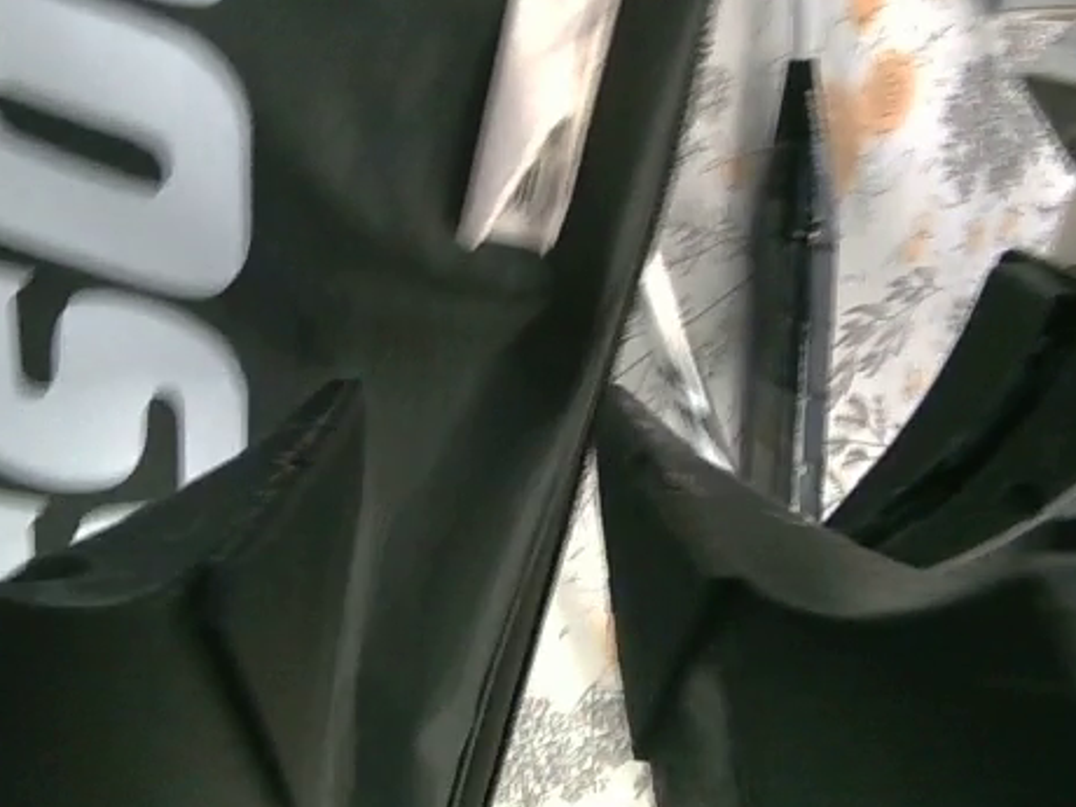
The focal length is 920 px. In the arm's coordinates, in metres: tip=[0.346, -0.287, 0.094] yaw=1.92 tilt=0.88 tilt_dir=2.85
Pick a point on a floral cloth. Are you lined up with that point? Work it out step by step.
Floral cloth: at (948, 167)
Spot straight below the gripper: (294, 320)
Error right in the picture ≈ 0.283 m
Error up in the picture ≈ 0.025 m
Picture right, in the arm's axes = (cos(yaw), sin(yaw)) = (cos(1.92), sin(1.92)) = (-0.342, 0.940)
Picture up, in the arm's axes = (-sin(yaw), cos(yaw)) = (-0.940, -0.342)
Move = error right × picture right + error up × picture up = 0.283 × (-0.342, 0.940) + 0.025 × (-0.940, -0.342) = (-0.120, 0.257) m
Goal = tip + move = (0.346, -0.287) + (-0.120, 0.257) = (0.226, -0.030) m
Length of the move = √((-0.120)² + 0.257²) = 0.284 m
Lined up (within 0.02 m)? 0.284 ≥ 0.02, so no
